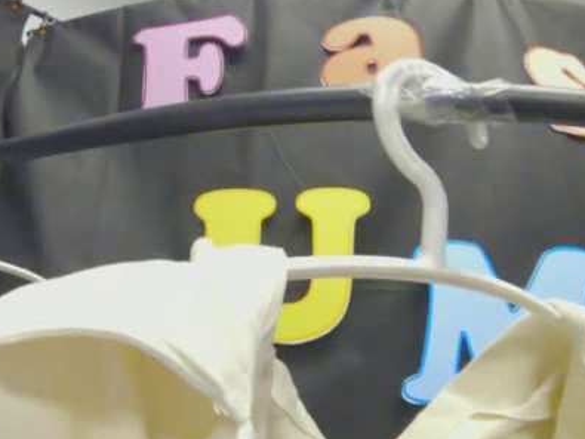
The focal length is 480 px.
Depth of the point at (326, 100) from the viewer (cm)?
Roughly 21.1 cm from the viewpoint.
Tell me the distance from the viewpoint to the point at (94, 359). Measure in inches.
Approximately 5.0 in.
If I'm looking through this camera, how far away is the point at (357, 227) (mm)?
824 mm.
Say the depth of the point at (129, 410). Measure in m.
Roughly 0.127 m from the viewpoint.
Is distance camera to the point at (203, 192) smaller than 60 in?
yep
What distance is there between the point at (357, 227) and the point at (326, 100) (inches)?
~24.6 in
